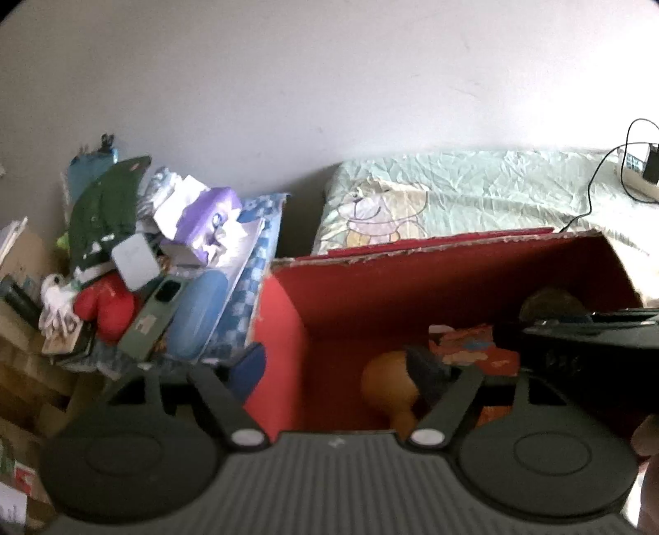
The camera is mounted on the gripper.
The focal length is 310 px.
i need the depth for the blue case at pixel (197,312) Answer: Roughly 387 millimeters
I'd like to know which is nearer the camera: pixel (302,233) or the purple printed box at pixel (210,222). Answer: The purple printed box at pixel (210,222)
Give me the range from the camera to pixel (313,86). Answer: Roughly 494 millimeters
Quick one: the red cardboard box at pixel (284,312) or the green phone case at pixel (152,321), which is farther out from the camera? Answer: The green phone case
